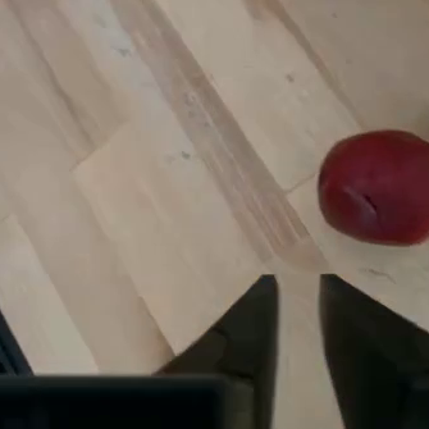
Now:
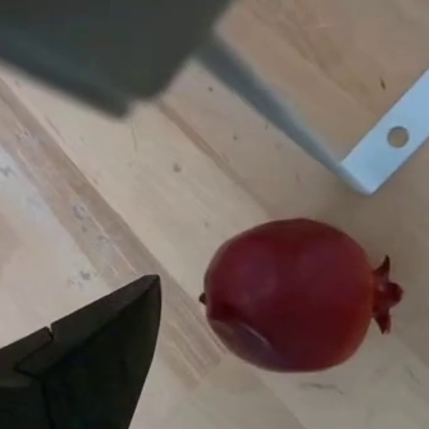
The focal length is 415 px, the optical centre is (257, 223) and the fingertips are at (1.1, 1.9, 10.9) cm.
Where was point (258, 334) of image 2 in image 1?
[370, 207]
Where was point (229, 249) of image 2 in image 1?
[350, 143]
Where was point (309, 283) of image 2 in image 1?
[414, 178]
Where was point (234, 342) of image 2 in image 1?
[344, 214]
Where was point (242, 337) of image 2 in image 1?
[355, 208]
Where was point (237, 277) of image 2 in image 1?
[359, 164]
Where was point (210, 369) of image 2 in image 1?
[285, 248]
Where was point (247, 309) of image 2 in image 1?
[365, 188]
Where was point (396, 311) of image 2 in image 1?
out of view
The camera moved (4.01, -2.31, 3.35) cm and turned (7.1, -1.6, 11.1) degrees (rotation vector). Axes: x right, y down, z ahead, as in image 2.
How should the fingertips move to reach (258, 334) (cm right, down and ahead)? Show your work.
Same point in image 1: (370, 207)
Lens distortion: small
Without the rotation = (370, 207) rotated by (-7.1, 1.6, -11.1) degrees = (382, 235)
Parallax in x = 382 - 258 = 124 px
Pixels from centre = 382 - 257 = 125 px
Depth = (focal length · move right - pixels from centre · move ahead) / parallax = (415 · 4.01 - 125 · 3.35) / 124 = (1664.15 - 418.75) / 124 = 1245.4 / 124 = 10.0 cm
Right of the camera = (x - centre x) · depth / focal length = (258 - 257) · 10.0 / 415 = 0.0 cm
Down from the camera = (y - centre y) · depth / focal length = (334 - 223) · 10.0 / 415 = 2.7 cm
Offset = (right, down, depth) - fingertips = (0.0, 2.7, 10.0) - (1.1, 1.9, 10.9) = (-1.1, 0.8, -0.9) cm
Between the fingers? yes
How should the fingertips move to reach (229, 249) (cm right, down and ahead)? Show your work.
Same point in image 1: (350, 143)
Lens distortion: small
Without the rotation = (350, 143) rotated by (-7.1, 1.6, -11.1) degrees = (348, 178)
Parallax in x = 348 - 229 = 119 px
Pixels from centre = 348 - 257 = 91 px
Depth = (focal length · move right - pixels from centre · move ahead) / parallax = (415 · 4.01 - 91 · 3.35) / 119 = (1664.15 - 304.85) / 119 = 1359.3 / 119 = 11.4 cm
Right of the camera = (x - centre x) · depth / focal length = (229 - 257) · 11.4 / 415 = -0.8 cm
Down from the camera = (y - centre y) · depth / focal length = (249 - 223) · 11.4 / 415 = 0.7 cm
Offset = (right, down, depth) - fingertips = (-0.8, 0.7, 11.4) - (1.1, 1.9, 10.9) = (-1.9, -1.2, 0.5) cm
Between the fingers? maybe
